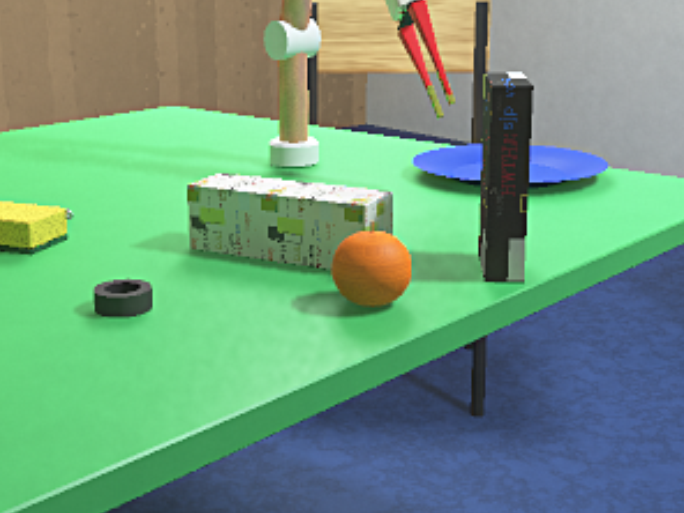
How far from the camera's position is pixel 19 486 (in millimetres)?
638

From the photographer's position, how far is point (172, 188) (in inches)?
55.32

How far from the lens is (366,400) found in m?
2.335

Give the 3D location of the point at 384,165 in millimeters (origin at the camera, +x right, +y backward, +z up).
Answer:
(59, -1541, 131)

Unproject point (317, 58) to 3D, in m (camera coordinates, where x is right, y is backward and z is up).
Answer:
(-0.059, -2.465, 0.453)

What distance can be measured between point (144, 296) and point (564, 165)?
0.755 metres

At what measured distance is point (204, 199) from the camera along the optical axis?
1105 mm

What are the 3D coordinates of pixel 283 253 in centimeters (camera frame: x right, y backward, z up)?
(-6.0, -107.8, 0.4)

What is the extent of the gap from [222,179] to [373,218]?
0.187m

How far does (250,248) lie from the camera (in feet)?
3.591

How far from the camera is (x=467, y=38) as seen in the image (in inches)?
95.59

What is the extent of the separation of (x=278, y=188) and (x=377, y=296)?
21.6cm

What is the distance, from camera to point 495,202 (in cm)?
99.8

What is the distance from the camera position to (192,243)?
1127 millimetres

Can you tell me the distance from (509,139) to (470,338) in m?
0.184

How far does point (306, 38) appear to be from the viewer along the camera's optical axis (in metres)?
1.483
